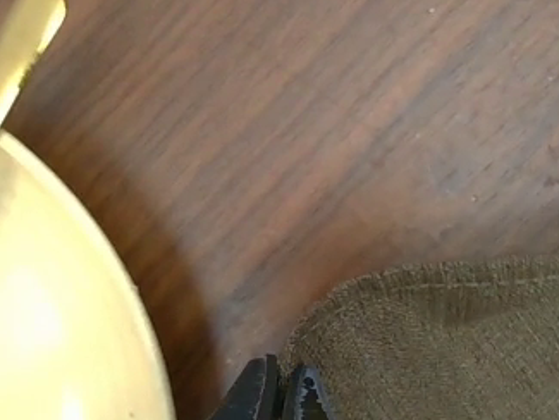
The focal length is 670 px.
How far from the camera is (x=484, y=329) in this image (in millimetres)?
171

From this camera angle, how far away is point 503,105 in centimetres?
17.7

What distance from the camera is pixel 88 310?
0.169 m

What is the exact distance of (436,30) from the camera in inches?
7.07

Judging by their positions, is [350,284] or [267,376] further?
[350,284]

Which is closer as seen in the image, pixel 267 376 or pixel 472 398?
pixel 267 376

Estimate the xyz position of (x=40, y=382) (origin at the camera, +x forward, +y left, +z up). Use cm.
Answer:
(17.7, 6.3, -4.6)

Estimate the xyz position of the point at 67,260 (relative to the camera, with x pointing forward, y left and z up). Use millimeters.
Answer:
(170, 52, -13)

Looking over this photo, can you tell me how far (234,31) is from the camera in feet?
0.607

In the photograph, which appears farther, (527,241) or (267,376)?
(527,241)

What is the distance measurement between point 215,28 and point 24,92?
5.5 cm

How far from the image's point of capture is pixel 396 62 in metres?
0.181

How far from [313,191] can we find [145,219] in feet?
0.153

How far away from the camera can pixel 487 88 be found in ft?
0.584

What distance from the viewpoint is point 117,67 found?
18.8 centimetres

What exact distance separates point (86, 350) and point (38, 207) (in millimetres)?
38

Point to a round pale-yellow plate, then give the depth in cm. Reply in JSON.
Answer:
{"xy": [18, 314], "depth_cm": 17.8}

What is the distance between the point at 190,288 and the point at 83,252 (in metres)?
0.032
